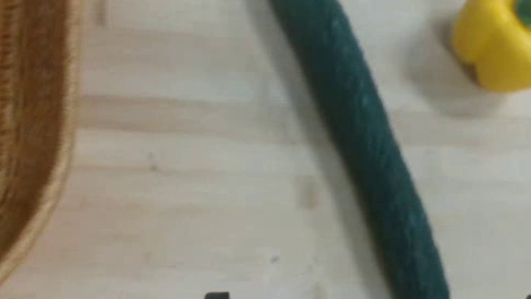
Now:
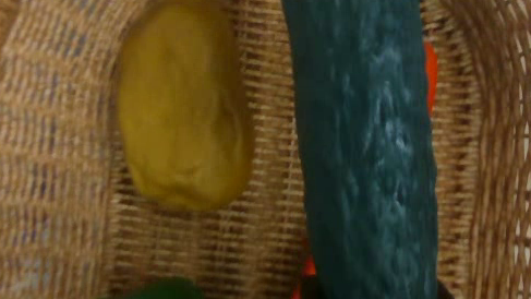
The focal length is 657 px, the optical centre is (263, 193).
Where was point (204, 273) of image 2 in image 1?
out of view
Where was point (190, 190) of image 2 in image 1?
out of view
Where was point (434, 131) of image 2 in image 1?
out of view
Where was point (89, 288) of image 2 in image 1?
out of view
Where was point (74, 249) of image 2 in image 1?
out of view
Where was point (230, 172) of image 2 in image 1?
out of view
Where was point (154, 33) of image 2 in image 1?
out of view
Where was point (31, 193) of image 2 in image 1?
out of view
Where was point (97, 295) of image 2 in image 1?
out of view
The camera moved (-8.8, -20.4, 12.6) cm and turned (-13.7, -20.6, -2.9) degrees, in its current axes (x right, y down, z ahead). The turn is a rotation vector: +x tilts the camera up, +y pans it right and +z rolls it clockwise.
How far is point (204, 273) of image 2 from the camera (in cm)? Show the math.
Match in image 1: out of view, so can't triangulate
Estimated depth ≈ 32.0 cm
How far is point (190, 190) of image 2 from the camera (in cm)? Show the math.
Match in image 1: out of view, so can't triangulate
Estimated depth ≈ 27.8 cm
